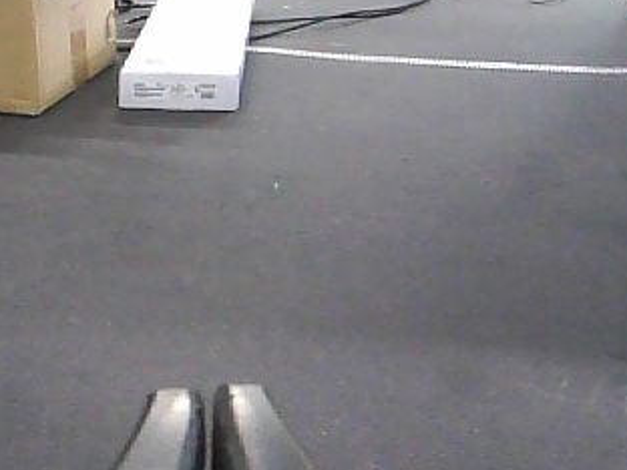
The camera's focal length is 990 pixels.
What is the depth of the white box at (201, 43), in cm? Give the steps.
Physical span: about 13.7 cm
Edges: (135, 43), (246, 43)
Span in the image = 246 - 135 = 111 px
Depth = focal length * physical span / span in the image = 990 * 13.7 / 111 = 122.2 cm
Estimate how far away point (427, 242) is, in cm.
83.6
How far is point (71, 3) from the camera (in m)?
1.17
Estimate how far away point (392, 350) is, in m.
0.68
